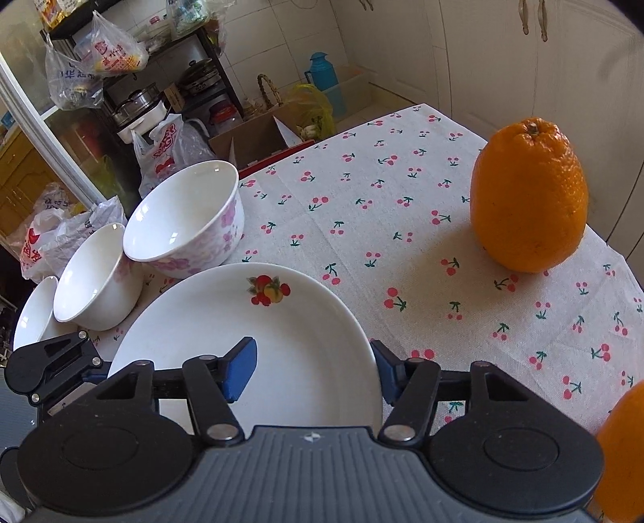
Input: Depth ordering question: the spot at pixel 285,221 in front of the spot at pixel 221,91 relative to the camera? Yes or no?
Output: yes
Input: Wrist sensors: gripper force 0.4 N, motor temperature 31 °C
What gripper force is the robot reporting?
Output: The gripper force is reported as 0.4 N.
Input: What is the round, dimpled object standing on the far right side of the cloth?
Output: An orange
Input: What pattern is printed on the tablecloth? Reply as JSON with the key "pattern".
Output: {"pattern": "small red cherries with green stems and leaves"}
Input: Which is more close to camera, the spot at pixel 419,241 or the shelf at 194,102?
Output: spot at pixel 419,241
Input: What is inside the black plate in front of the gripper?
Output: The plate is white rather than black, and nothing is on it apart from its printed fruit design.
